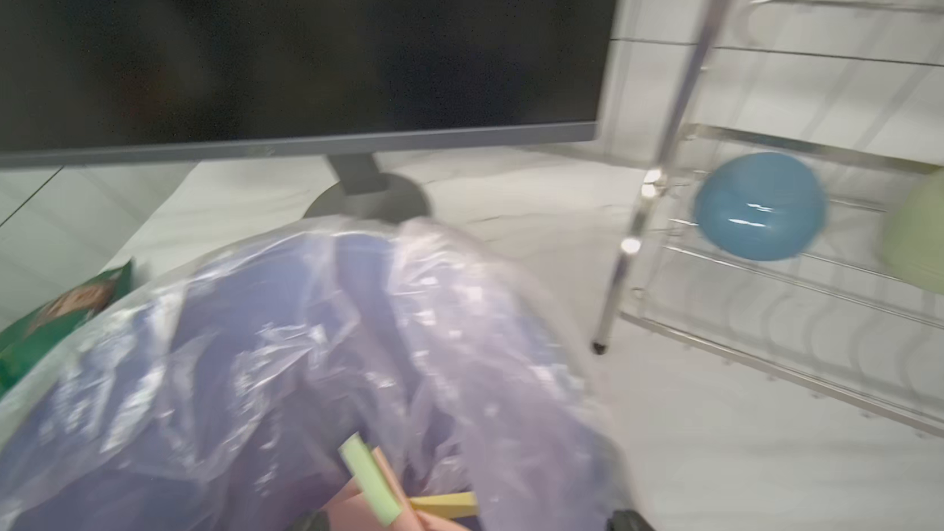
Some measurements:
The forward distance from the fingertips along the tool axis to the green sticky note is 0.155 m.
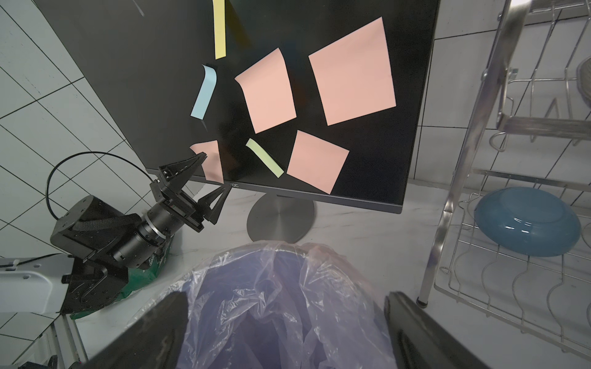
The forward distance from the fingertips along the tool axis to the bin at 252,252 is 0.090 m.
